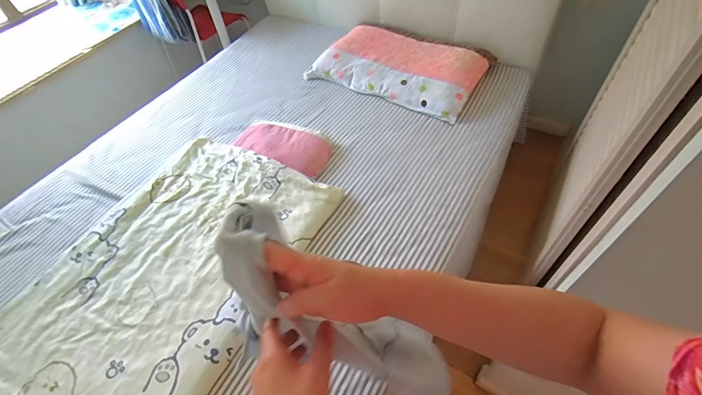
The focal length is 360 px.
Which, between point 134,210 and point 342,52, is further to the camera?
point 342,52

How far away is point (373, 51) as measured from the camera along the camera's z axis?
1.603m

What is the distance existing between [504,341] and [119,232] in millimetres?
1214

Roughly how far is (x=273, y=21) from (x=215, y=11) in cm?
31.4

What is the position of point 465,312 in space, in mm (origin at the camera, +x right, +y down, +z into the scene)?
(113, 113, 355)

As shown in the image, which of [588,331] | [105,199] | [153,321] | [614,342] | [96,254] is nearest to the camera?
[614,342]

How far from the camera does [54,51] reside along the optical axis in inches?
77.70

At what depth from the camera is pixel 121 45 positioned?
2074 millimetres

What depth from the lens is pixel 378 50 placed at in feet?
5.258

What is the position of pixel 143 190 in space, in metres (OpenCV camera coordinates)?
(-0.728, -0.026, 1.263)

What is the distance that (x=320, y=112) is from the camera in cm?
156.4

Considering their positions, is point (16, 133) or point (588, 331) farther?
point (16, 133)

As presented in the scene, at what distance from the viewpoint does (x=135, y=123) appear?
160.8 cm

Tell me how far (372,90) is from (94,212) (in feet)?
3.821

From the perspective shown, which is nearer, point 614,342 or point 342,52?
point 614,342

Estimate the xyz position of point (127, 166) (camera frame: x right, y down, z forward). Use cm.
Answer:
(-89.1, -12.3, 143.5)

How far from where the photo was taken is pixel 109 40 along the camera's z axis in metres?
2.025

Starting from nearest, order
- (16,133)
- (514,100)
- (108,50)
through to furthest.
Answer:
(514,100)
(16,133)
(108,50)

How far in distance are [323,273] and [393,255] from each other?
805mm

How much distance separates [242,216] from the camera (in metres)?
0.378

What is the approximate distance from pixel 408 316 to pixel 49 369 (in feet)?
3.496

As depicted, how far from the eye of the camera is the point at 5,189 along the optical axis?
177.6cm

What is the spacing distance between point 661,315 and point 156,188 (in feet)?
4.523
